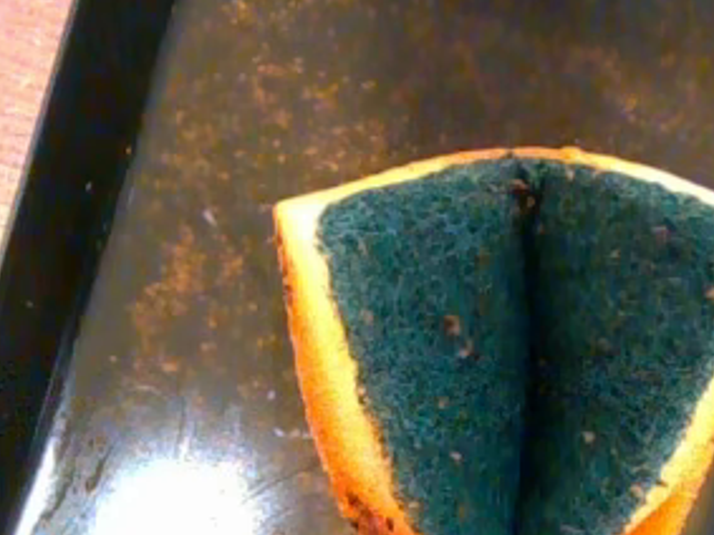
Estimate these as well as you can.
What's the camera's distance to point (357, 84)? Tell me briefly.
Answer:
I'd say 205 mm.
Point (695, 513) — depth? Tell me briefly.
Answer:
210 mm.
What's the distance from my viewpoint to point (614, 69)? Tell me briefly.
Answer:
Roughly 203 mm from the viewpoint.
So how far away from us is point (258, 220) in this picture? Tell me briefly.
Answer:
Roughly 207 mm from the viewpoint.
